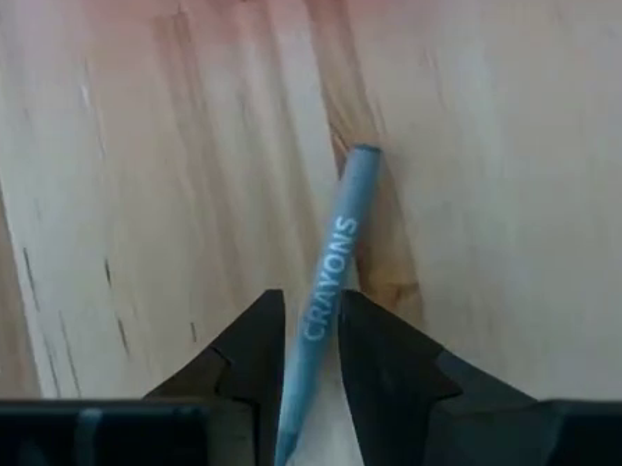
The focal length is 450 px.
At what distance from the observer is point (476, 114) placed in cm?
12.2

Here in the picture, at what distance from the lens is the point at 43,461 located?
0.033 m

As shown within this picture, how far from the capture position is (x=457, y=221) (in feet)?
0.399

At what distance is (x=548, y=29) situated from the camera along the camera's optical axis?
124 millimetres

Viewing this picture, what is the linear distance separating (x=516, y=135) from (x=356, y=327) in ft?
0.240

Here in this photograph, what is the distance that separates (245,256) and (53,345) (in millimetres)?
56

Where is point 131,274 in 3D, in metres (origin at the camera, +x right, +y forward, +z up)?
(-0.047, 0.115, -0.011)

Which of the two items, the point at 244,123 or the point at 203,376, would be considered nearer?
the point at 203,376

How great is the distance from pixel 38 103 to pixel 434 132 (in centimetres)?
10.5

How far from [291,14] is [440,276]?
0.079 metres

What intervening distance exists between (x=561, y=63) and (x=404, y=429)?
107 mm

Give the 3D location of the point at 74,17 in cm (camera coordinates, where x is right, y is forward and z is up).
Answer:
(-6.2, 11.4, 5.7)

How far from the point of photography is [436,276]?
0.397ft

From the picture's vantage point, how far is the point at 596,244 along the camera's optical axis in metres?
0.125

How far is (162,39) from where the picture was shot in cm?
11.6

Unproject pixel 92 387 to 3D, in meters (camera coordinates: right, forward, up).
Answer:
(-0.058, 0.114, -0.041)

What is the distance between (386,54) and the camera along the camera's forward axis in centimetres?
12.0

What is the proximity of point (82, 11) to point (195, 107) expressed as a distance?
3.9cm

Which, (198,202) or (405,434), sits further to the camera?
(198,202)

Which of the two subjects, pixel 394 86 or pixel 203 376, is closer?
pixel 203 376

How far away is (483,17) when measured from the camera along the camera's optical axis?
0.401ft
